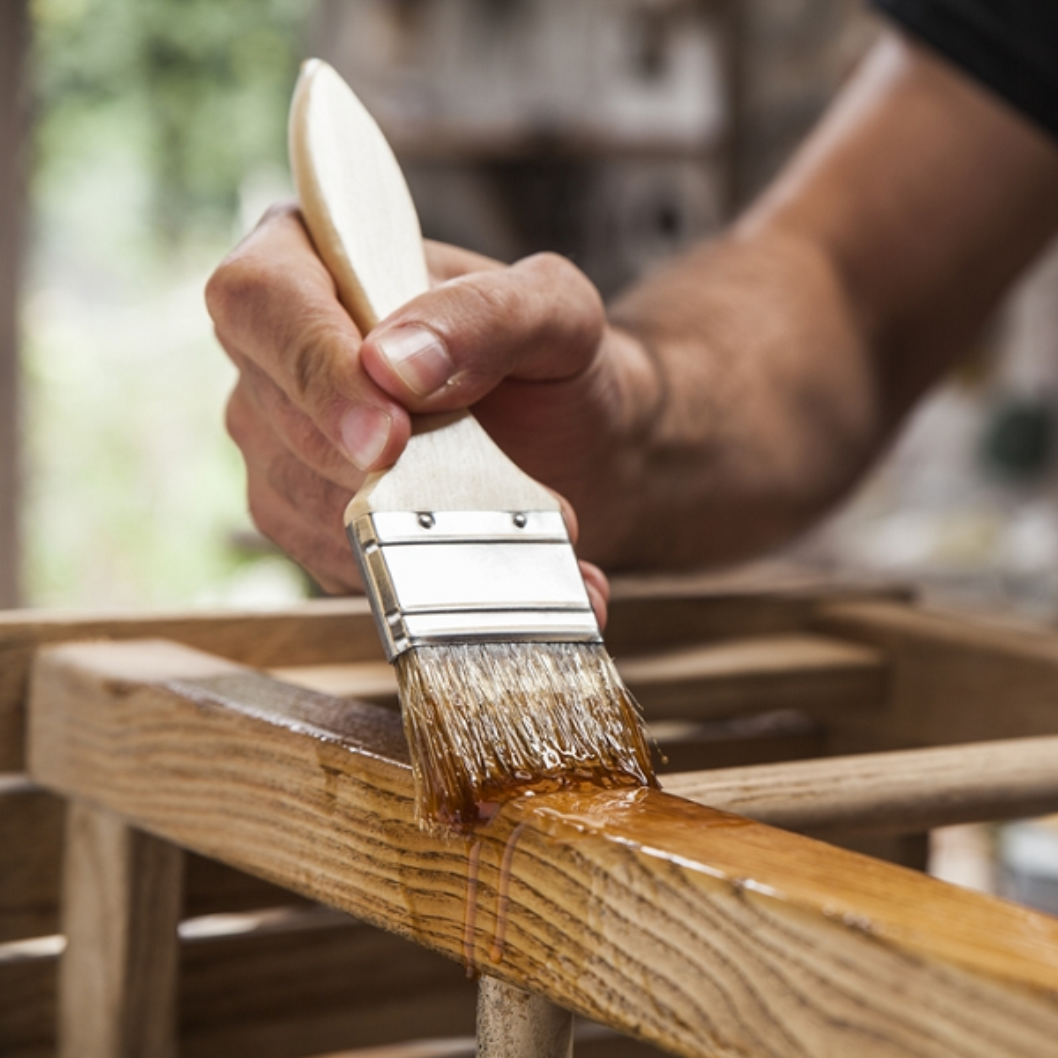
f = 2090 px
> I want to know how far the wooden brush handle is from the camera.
51.2 centimeters
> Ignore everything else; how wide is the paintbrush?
4.5 centimeters
